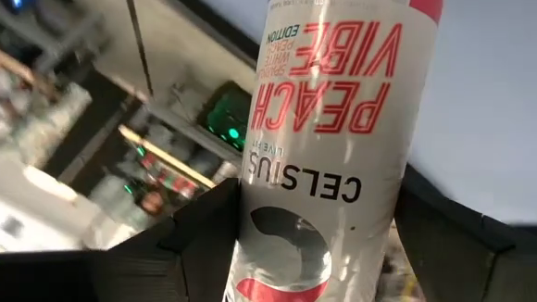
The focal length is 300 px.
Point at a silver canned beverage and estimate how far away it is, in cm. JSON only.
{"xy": [346, 48], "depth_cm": 7.3}
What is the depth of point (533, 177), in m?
0.23
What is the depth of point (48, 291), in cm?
3.6
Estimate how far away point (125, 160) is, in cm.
314.8
